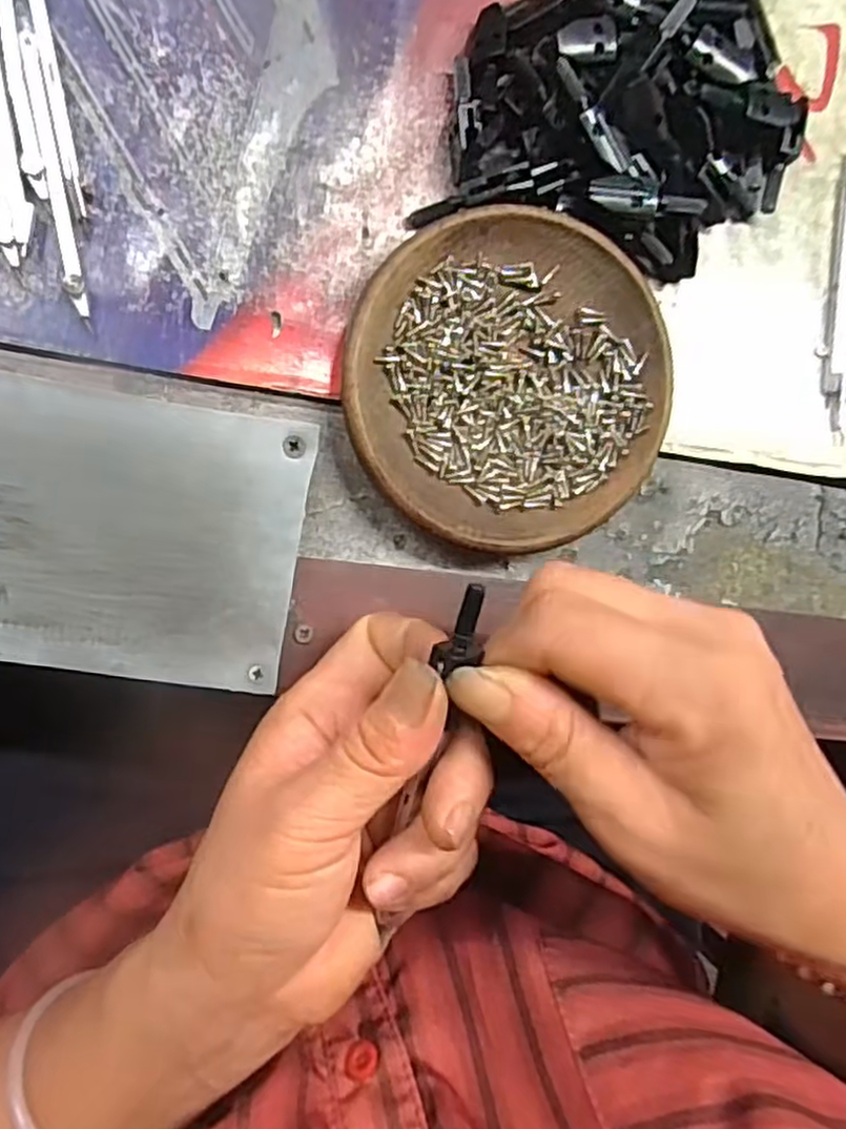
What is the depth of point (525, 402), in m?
0.26
